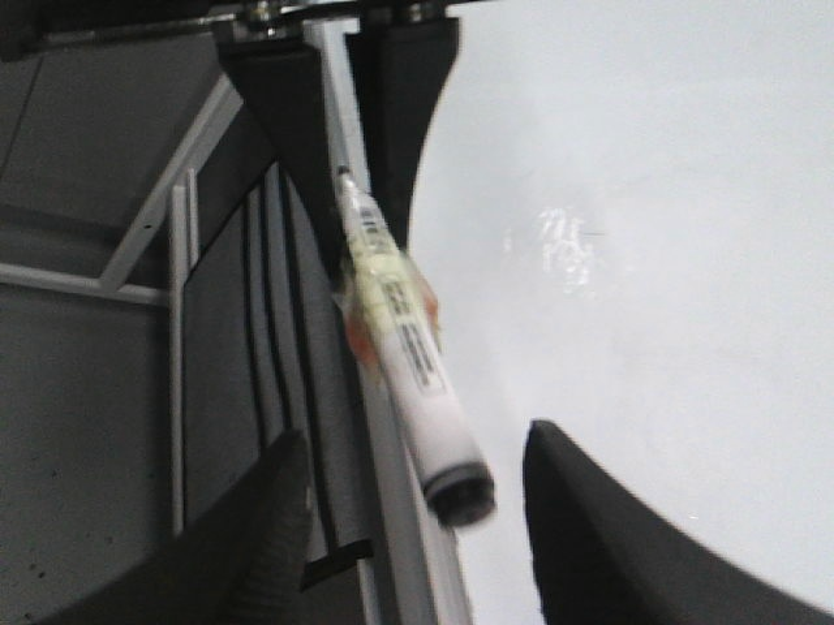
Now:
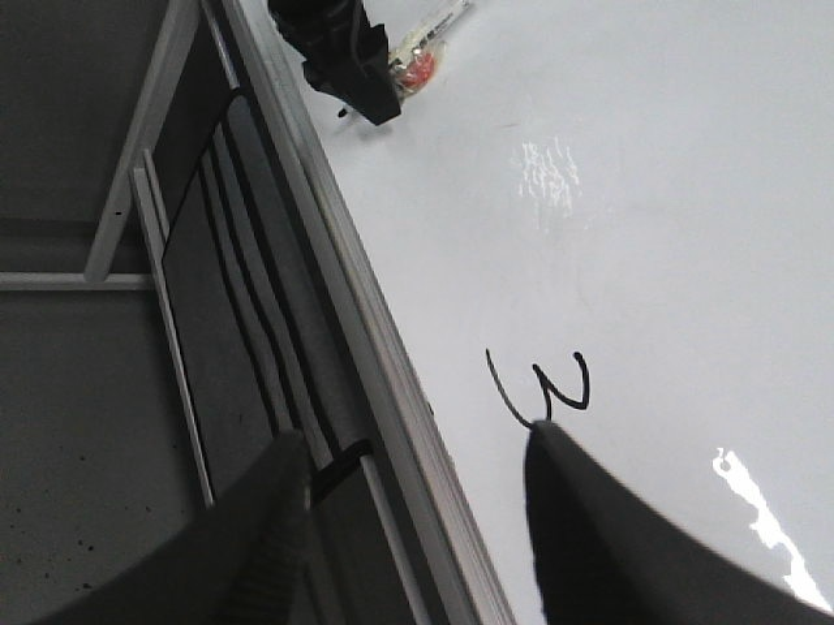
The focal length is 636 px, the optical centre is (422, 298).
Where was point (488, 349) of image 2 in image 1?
hidden
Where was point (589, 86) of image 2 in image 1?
[689, 209]
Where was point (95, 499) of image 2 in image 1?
[58, 519]
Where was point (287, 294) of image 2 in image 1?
[311, 358]
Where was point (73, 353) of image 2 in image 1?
[70, 359]
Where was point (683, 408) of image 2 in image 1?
hidden
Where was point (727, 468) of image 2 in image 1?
out of view
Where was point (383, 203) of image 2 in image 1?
[440, 289]
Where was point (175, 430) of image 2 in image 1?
[156, 458]
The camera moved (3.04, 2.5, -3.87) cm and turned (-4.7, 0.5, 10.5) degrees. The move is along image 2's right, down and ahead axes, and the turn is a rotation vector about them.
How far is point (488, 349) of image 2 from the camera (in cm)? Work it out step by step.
Same point in image 1: hidden, so can't triangulate
Depth by eye ~ 37.9 cm
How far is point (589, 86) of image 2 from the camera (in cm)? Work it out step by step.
Same point in image 1: (689, 209)
Lens distortion: small
Without the rotation = (689, 209) rotated by (4.7, -0.5, -10.5) degrees = (662, 108)
Shift in x = 662 - 589 = 73 px
Pixels from centre = 662 - 422 = 240 px
Depth = (focal length * move right - pixels from centre * move ahead) / shift = (636 * 3.04 - 240 * (-3.87)) / 73 = (1933.44 - (-928.8)) / 73 = 2862.24 / 73 = 39.2 cm
